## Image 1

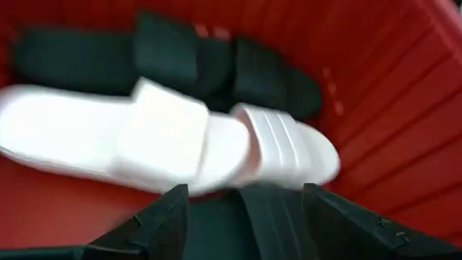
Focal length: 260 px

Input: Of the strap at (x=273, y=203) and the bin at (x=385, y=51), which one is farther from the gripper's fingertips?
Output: bin
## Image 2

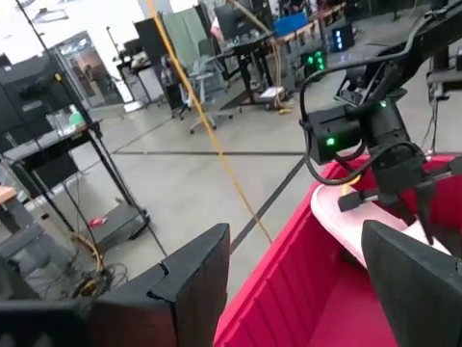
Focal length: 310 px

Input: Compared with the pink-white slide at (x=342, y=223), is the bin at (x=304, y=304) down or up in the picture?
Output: down
